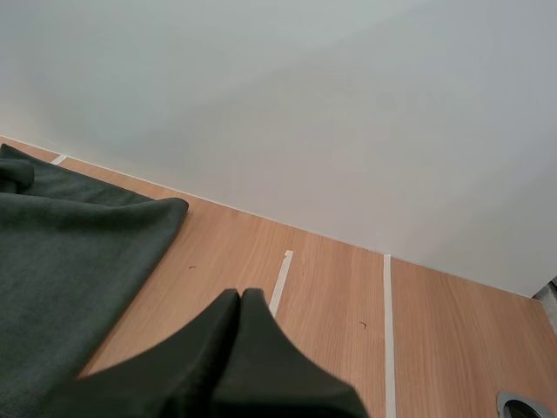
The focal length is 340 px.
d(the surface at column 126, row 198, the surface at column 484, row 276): 617 millimetres
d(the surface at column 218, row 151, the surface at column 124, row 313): 266 millimetres
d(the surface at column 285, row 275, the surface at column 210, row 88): 290 millimetres
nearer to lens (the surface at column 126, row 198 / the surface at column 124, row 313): the surface at column 124, row 313
